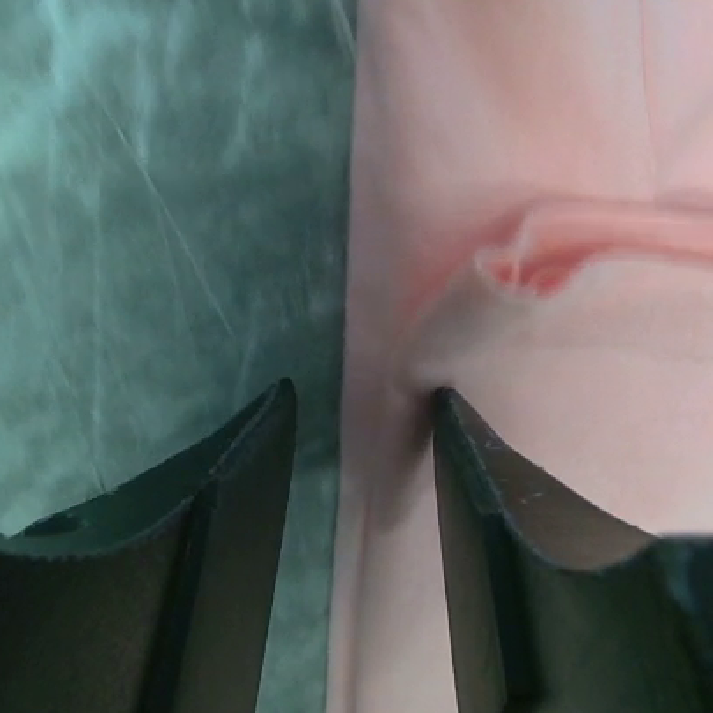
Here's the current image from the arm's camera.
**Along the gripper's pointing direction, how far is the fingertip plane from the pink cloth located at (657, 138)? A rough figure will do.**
6cm

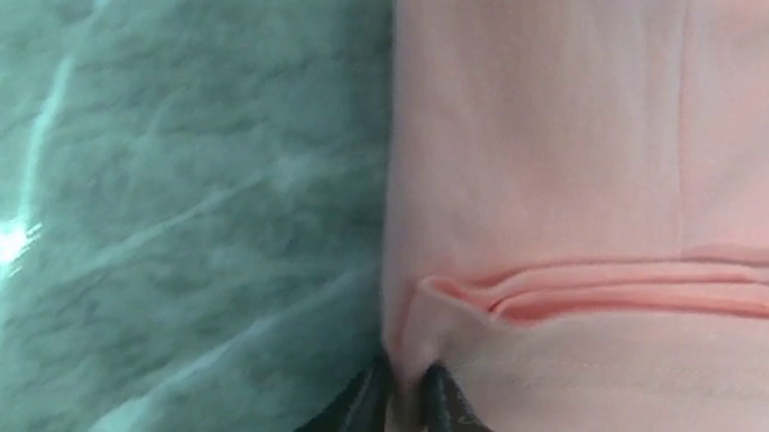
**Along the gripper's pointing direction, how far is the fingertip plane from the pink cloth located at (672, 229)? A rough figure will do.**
3cm

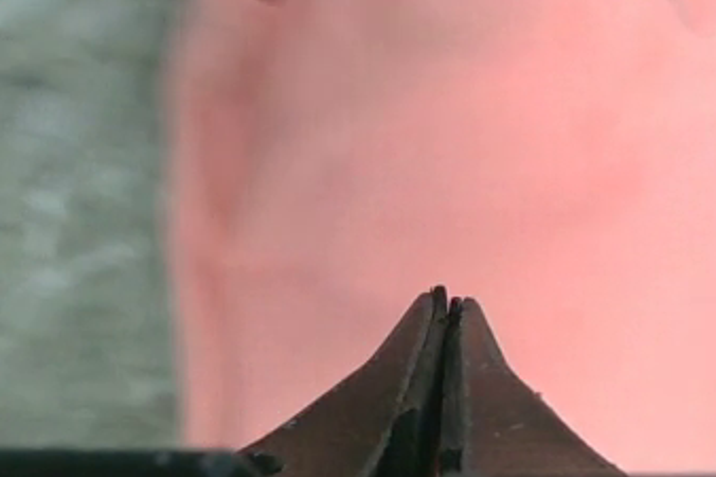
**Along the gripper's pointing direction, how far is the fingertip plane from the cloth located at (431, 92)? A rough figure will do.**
8cm

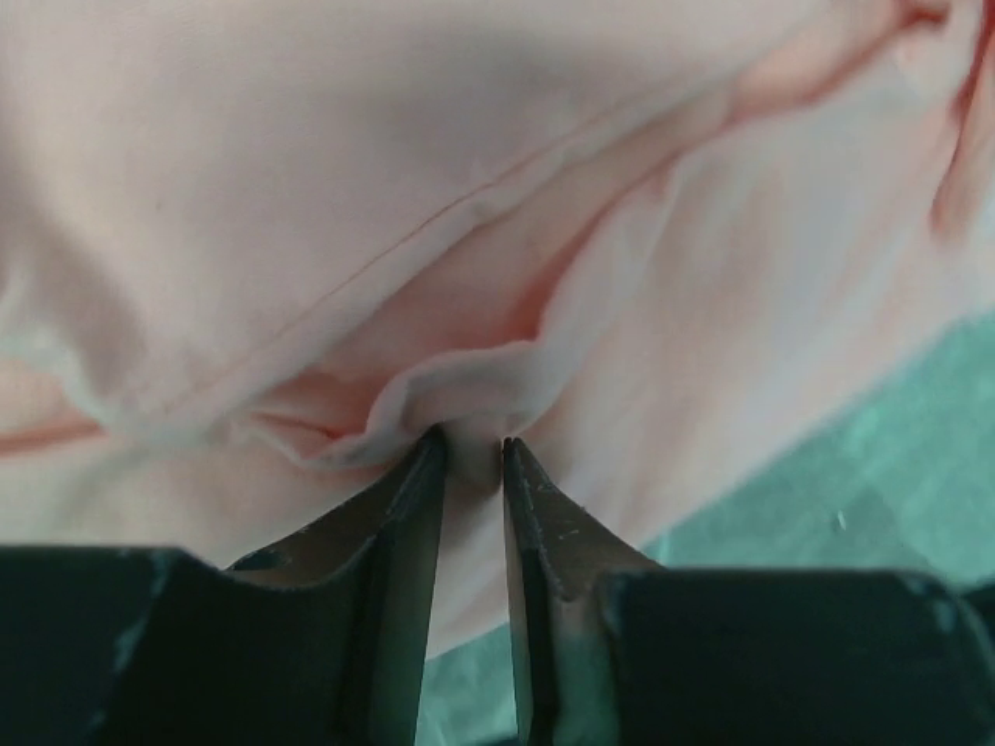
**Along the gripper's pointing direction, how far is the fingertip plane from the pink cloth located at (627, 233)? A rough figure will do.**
4cm

